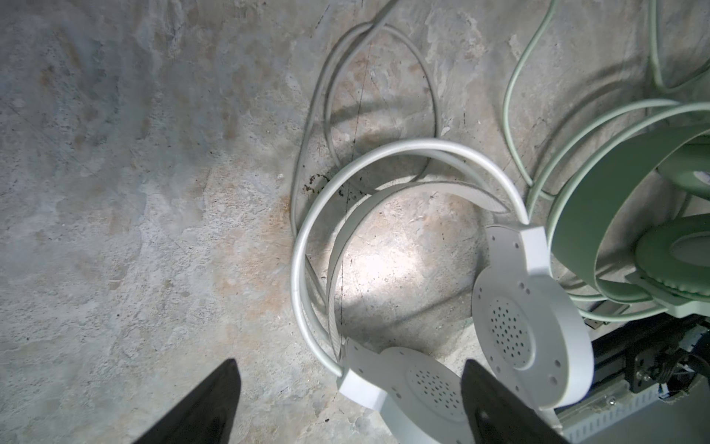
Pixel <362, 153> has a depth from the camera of 19.2 centimetres.
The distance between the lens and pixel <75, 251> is 16.9 centimetres.
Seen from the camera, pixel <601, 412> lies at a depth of 32.7 centimetres.
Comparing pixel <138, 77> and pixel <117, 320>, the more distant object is pixel <117, 320>.
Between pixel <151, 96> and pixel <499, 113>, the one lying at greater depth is pixel <499, 113>.
